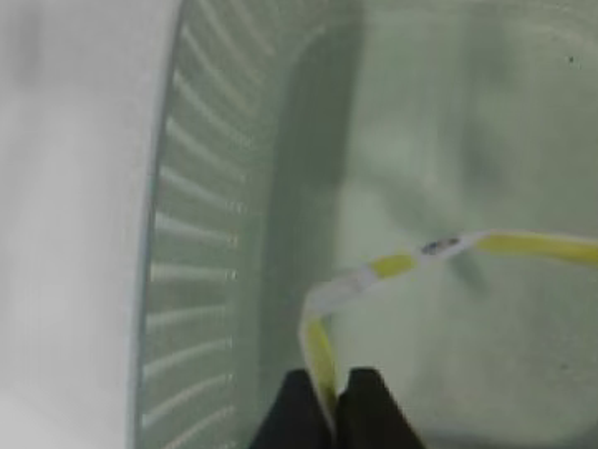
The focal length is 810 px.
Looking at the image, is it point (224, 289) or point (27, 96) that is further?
point (27, 96)

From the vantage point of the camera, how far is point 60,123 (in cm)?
27.8

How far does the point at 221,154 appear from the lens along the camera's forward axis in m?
0.239

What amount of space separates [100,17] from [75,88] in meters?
0.026

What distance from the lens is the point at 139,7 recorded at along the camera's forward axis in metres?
0.280

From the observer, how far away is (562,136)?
26.7cm

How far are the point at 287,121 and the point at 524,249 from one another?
89 millimetres

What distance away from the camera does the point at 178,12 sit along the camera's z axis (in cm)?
19.2

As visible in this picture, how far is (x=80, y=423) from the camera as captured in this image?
0.889ft

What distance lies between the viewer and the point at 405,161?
0.886 ft

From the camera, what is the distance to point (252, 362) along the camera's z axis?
267 mm

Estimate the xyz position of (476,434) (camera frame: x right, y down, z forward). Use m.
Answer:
(0.058, 0.069, 0.263)

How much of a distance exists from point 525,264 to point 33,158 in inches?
6.60

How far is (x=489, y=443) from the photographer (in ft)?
0.862

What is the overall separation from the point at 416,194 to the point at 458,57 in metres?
0.048

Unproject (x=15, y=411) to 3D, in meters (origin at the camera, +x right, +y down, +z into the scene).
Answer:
(-0.093, 0.061, 0.272)

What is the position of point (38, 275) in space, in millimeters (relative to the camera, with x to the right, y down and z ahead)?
(-86, 17, 275)

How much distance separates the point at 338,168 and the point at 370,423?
0.179 meters

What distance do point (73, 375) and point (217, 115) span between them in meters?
0.104
